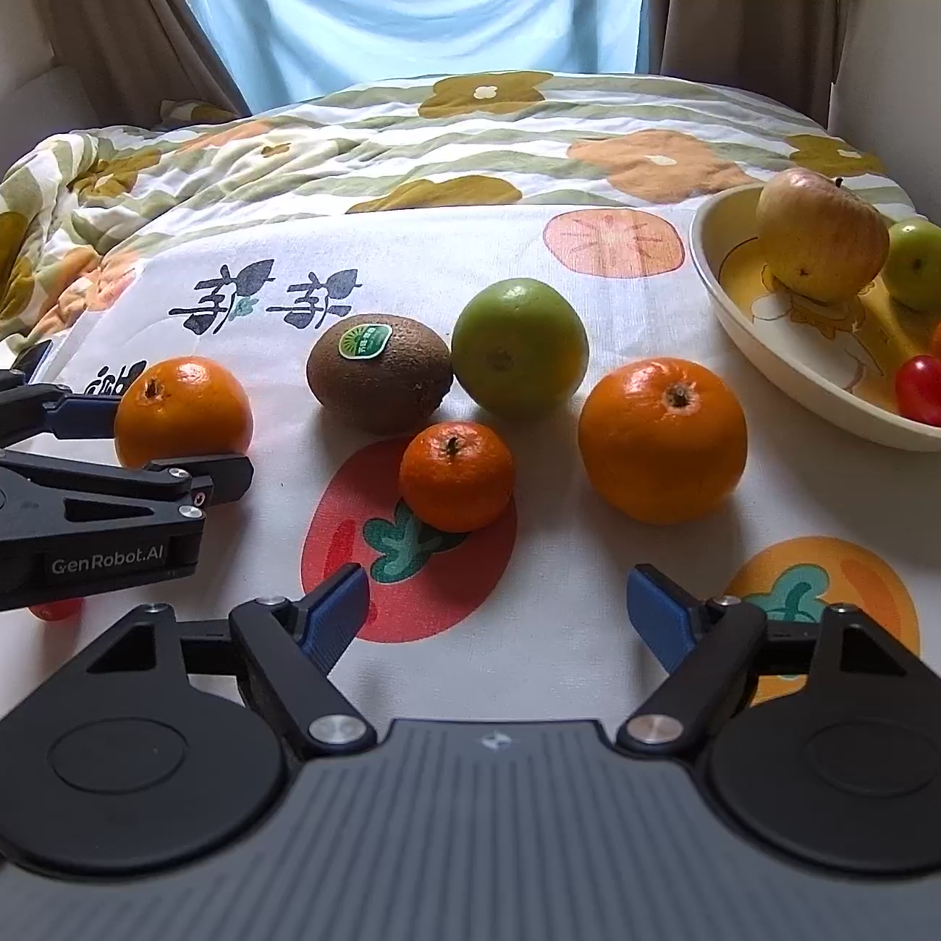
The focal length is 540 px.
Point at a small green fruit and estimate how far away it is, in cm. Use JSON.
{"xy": [520, 351], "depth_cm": 18.7}
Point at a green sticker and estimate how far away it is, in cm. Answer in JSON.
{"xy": [363, 341], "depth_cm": 19.8}
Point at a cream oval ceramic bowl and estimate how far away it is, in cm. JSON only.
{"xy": [802, 367], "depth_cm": 17.6}
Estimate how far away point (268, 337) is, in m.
0.265
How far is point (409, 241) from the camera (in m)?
0.308
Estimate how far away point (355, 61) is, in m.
1.235
